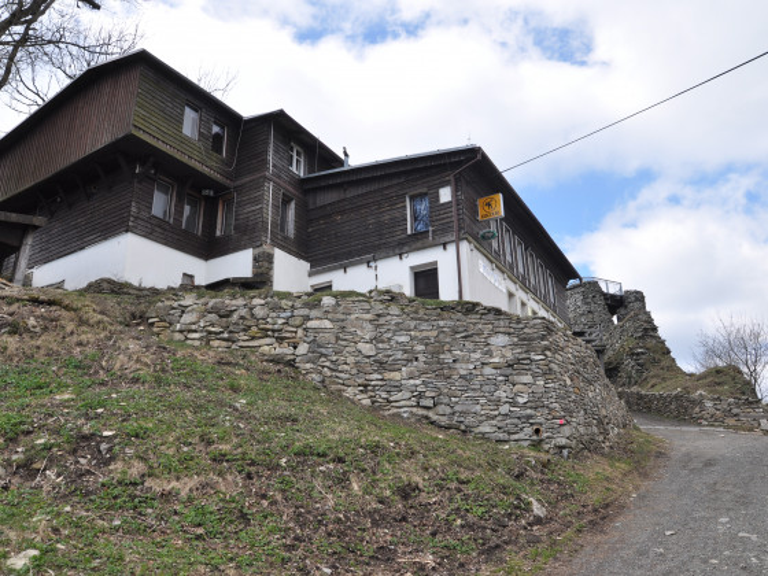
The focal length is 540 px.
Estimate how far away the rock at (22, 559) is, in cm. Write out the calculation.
Opposite edges: (8, 568), (39, 551)
Real size ≈ 28.5 cm
Size in pixels = √((39 - 8)² + (568 - 551)²) = 35 px
Distance = focal length × real size / size in pixels = 540 × 28.5 / 35 = 439.7 cm
